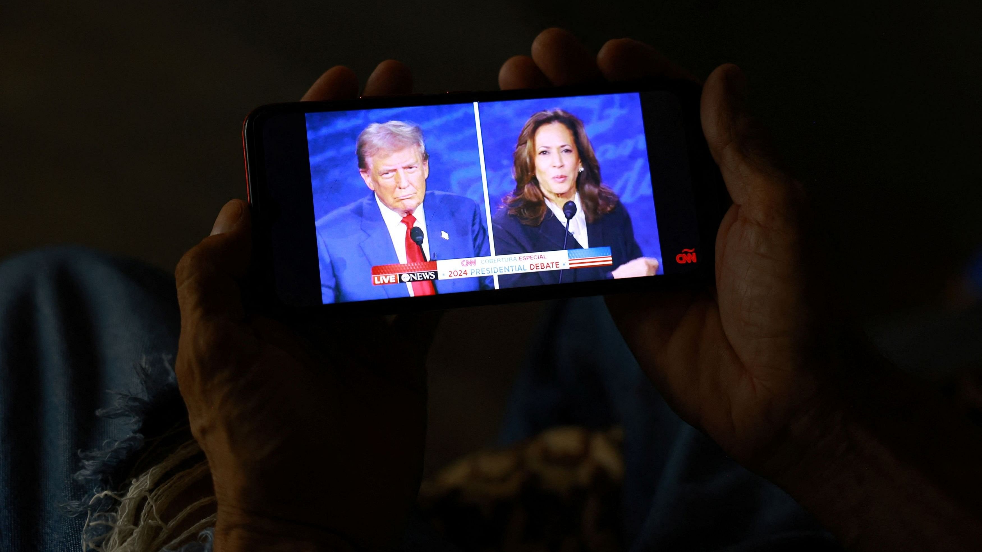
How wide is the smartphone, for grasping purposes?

Around 7.1 centimetres, I'd say.

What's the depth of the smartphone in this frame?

The smartphone sits about 23.8 centimetres away.

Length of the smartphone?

That's around 16.0 centimetres.

